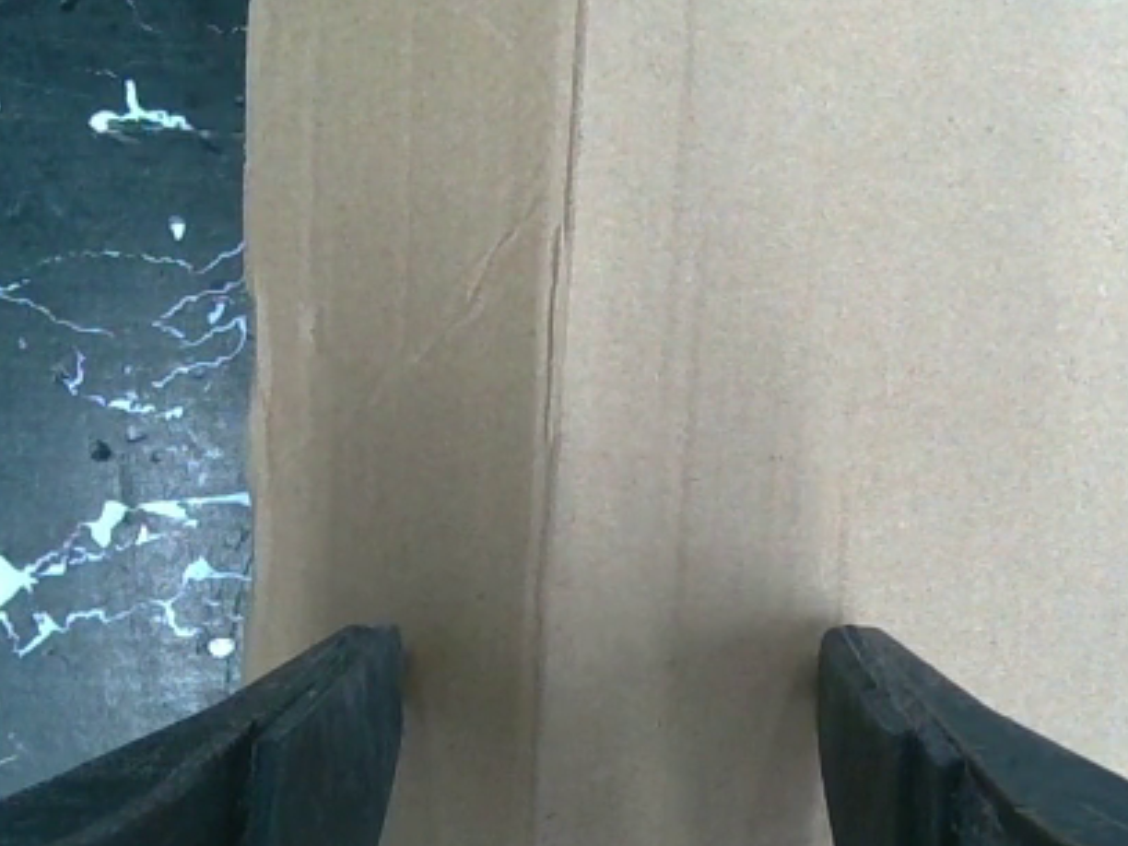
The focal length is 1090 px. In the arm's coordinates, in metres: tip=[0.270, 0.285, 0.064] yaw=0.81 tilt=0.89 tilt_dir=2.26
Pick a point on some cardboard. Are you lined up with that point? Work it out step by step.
Cardboard: at (720, 211)
Going straight down, the gripper lands at: (603, 649)
Gap right in the picture ≈ 0.014 m
Gap up in the picture ≈ 0.059 m
Picture right, in the arm's axes = (cos(yaw), sin(yaw)) = (cos(0.81), sin(0.81)) = (0.689, 0.724)
Picture up, in the arm's axes = (-sin(yaw), cos(yaw)) = (-0.724, 0.689)
Move = gap right * picture right + gap up * picture up = 0.014 * (0.689, 0.724) + 0.059 * (-0.724, 0.689) = (-0.033, 0.051) m
New position = tip + move = (0.270, 0.285) + (-0.033, 0.051) = (0.237, 0.336) m
Distance to move = sqrt((-0.033)^2 + 0.051^2) = 0.061 m
Lined up (within 0.02 m)? 0.061 >= 0.02, so no
